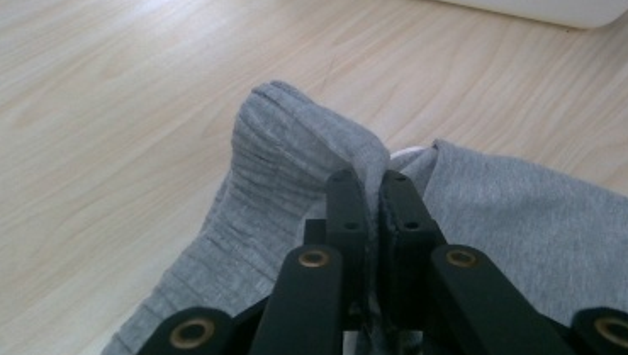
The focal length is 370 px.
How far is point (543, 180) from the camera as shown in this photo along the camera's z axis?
0.632ft

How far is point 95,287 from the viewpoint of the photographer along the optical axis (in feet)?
0.568

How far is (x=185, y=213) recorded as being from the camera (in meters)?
0.189

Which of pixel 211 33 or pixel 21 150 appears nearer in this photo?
pixel 21 150

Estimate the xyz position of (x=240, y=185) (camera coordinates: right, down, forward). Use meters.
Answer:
(-0.033, 0.004, 0.170)

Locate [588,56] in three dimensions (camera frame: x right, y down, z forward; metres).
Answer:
(0.189, -0.083, 0.243)

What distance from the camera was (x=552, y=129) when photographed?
0.219m

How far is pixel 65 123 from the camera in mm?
204

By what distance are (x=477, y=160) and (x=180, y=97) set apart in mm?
170

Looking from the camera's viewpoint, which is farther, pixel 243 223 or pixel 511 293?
pixel 243 223

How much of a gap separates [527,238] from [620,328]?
0.462 ft

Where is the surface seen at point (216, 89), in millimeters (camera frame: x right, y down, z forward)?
(-57, -51, 217)

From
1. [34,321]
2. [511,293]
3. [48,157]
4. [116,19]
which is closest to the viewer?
[511,293]

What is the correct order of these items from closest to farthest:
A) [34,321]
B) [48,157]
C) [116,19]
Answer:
[34,321] → [48,157] → [116,19]

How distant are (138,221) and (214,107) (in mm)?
74

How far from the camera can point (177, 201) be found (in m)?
0.191

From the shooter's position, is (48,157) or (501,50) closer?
(48,157)

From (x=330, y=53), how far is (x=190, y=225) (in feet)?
0.434

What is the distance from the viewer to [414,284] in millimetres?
79

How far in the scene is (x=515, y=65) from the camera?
0.776ft

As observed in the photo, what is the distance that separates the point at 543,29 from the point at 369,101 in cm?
14.5

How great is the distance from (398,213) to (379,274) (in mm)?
17

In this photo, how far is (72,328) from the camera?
0.166 meters
